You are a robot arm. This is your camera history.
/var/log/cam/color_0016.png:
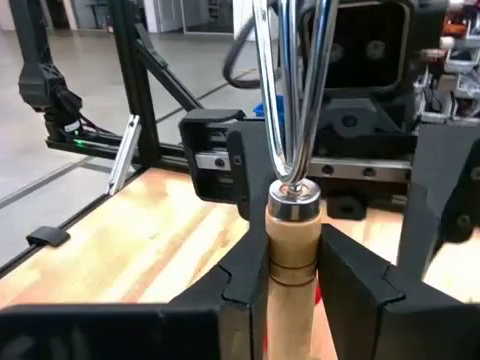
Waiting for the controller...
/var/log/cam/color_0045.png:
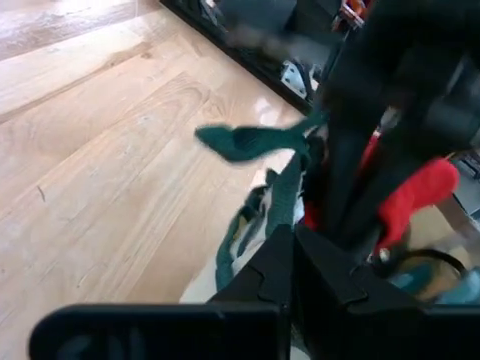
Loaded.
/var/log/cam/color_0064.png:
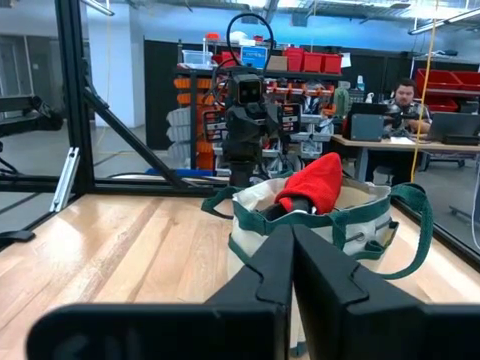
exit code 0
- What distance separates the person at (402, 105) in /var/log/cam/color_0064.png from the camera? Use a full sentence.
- From the lens, the person at (402, 105) in /var/log/cam/color_0064.png is about 270.0 cm away.
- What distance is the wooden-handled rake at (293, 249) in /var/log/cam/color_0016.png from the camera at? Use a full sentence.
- From the lens, the wooden-handled rake at (293, 249) in /var/log/cam/color_0016.png is about 9.2 cm away.
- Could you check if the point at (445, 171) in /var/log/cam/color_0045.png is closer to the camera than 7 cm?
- no
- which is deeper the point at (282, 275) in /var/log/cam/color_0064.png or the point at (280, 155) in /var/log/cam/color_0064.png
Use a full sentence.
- Comparing the point at (280, 155) in /var/log/cam/color_0064.png and the point at (282, 275) in /var/log/cam/color_0064.png, the more distant object is the point at (280, 155) in /var/log/cam/color_0064.png.
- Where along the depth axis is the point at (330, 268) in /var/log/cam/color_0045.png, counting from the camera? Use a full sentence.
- The point at (330, 268) in /var/log/cam/color_0045.png appears at a camera distance of 7.2 cm.
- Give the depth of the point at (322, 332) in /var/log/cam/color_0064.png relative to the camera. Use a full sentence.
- The depth at the point at (322, 332) in /var/log/cam/color_0064.png is 7.2 cm.
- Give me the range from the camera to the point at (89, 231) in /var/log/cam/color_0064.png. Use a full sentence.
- The distance between the camera and the point at (89, 231) in /var/log/cam/color_0064.png comes out to 57.7 cm.
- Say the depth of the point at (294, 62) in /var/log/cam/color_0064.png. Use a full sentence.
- The picture puts the point at (294, 62) in /var/log/cam/color_0064.png at a depth of 225.3 cm.
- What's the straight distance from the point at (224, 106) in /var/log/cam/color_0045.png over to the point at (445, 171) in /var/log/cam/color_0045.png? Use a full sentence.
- Measured in 3D, the distance from the point at (224, 106) in /var/log/cam/color_0045.png to the point at (445, 171) in /var/log/cam/color_0045.png is 30.2 cm.
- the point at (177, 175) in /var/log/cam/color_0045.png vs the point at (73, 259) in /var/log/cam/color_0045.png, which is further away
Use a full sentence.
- Between the point at (73, 259) in /var/log/cam/color_0045.png and the point at (177, 175) in /var/log/cam/color_0045.png, the one that lies farther from the camera is the point at (177, 175) in /var/log/cam/color_0045.png.
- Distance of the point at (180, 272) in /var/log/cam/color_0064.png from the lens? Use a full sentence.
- The distance between the lens and the point at (180, 272) in /var/log/cam/color_0064.png is 46.0 cm.
